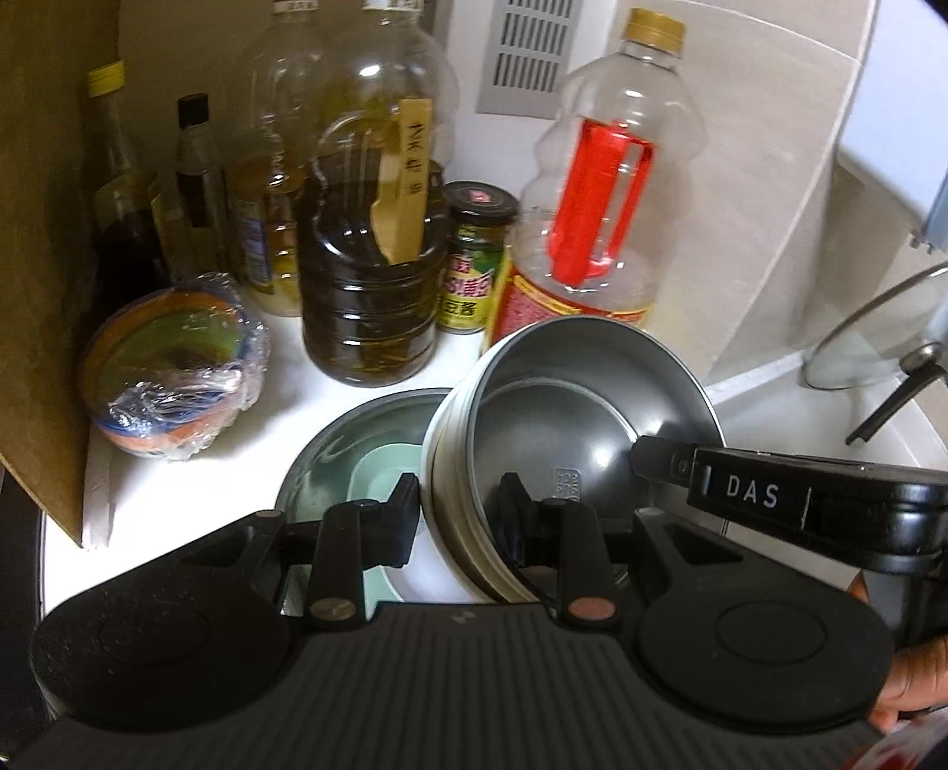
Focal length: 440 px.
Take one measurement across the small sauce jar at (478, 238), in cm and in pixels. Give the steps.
Real size ≈ 13.4 cm
Opposite edges: (472, 334), (482, 183)
Apparent size = sqrt((482 - 472)^2 + (334 - 183)^2) = 151 px
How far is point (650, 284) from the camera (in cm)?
27.0
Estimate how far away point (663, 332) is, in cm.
33.5
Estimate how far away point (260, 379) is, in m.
0.265
